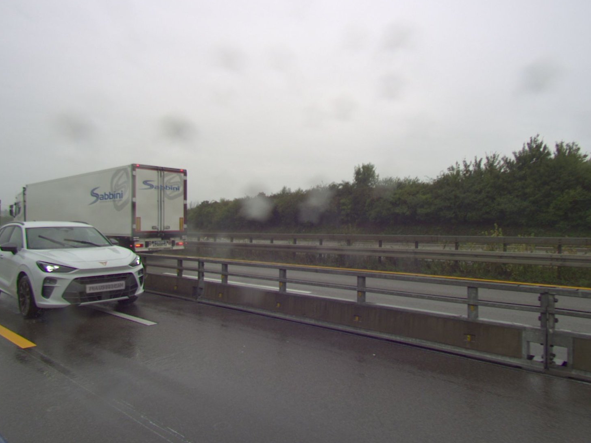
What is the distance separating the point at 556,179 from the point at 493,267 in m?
25.7

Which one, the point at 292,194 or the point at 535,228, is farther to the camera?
the point at 292,194

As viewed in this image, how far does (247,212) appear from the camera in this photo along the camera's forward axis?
5582 centimetres

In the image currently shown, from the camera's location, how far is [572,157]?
33.1 m

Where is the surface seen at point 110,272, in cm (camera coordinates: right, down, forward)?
(-344, 93, 756)

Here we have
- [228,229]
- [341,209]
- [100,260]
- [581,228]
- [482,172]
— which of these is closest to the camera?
[100,260]

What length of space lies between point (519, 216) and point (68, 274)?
112 feet

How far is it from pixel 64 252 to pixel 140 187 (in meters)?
9.10

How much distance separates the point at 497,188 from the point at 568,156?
5802 mm

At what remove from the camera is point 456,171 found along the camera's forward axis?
1461 inches

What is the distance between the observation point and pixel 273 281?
11078 mm

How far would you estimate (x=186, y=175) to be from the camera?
16.9 metres

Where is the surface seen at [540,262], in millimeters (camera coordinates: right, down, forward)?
(6375, 1047, 10563)

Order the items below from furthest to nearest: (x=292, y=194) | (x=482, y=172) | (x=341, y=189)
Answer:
(x=292, y=194)
(x=341, y=189)
(x=482, y=172)

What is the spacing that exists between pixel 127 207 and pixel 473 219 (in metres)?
28.7

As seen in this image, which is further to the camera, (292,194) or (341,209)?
(292,194)

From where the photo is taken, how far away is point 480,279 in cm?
1155

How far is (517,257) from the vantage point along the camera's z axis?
1093cm

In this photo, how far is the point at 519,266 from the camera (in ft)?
37.0

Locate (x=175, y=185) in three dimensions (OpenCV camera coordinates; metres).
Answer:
(-4.81, -1.43, 16.30)

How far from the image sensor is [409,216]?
3835 centimetres

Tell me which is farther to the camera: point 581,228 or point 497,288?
point 581,228

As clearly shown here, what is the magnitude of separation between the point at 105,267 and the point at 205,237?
10054mm
